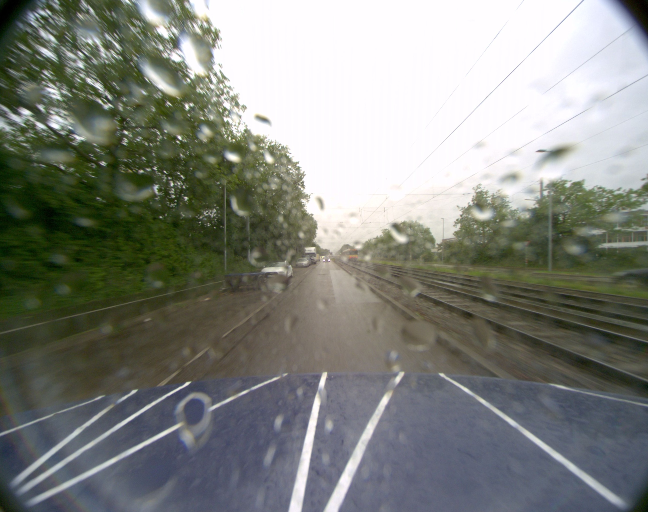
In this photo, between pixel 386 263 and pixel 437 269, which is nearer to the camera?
pixel 437 269

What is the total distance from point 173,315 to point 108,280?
12.7 ft

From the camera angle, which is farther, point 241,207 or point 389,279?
point 241,207

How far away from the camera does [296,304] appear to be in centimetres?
810

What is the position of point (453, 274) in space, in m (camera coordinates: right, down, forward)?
(9.45, 1.21, 16.82)

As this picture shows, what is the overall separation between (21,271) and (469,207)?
50181 millimetres

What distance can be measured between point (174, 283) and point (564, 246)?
40152 mm

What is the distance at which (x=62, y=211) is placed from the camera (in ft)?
23.8

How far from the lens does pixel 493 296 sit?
8.95 meters

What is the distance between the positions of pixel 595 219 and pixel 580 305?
30.7 metres

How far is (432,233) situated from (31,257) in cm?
8678

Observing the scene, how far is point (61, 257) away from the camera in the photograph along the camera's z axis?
741 cm

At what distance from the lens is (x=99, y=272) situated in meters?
8.21

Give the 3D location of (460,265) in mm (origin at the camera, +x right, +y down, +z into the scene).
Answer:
(25944, 1270, 43610)

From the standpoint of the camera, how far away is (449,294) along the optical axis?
29.8ft

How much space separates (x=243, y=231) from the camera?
30001 mm

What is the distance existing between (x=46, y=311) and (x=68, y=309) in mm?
514

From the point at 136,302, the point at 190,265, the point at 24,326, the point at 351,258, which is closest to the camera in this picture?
the point at 24,326

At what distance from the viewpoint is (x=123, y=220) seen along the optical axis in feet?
29.7

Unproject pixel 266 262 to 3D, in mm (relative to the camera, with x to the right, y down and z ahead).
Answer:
(-8129, 510, 31473)

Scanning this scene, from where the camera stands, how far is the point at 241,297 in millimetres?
9973

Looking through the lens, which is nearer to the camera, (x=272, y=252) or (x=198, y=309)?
(x=198, y=309)

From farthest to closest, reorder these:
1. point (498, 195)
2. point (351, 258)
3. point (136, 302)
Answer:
1. point (351, 258)
2. point (498, 195)
3. point (136, 302)
